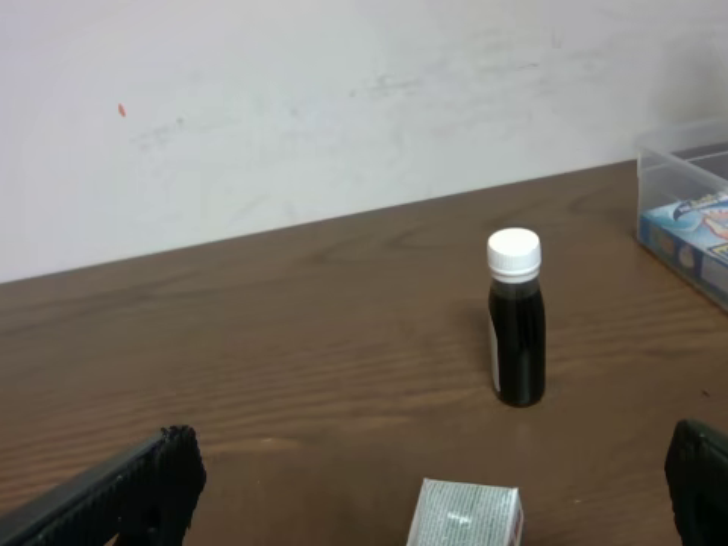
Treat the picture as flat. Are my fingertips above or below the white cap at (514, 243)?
Below
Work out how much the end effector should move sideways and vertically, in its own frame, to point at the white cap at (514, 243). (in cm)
Right: 5cm / down: 3cm
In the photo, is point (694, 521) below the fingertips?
Yes
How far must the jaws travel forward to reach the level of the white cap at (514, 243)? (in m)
0.19m
